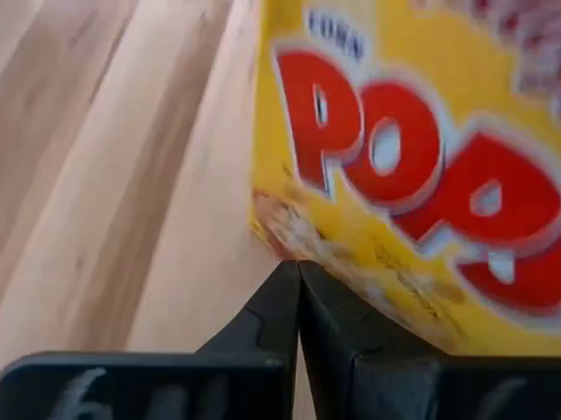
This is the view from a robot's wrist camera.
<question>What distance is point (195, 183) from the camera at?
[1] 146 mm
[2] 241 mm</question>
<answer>1</answer>
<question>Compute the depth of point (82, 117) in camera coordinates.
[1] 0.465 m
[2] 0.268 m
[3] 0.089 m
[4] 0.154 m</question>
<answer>4</answer>
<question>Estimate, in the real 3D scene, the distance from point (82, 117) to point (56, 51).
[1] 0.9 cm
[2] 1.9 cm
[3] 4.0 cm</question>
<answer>3</answer>
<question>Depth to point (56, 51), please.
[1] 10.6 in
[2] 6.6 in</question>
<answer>2</answer>
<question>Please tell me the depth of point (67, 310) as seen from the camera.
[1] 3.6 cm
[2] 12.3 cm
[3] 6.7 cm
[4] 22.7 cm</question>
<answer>2</answer>
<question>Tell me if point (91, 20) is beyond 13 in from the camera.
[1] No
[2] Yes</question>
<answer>1</answer>
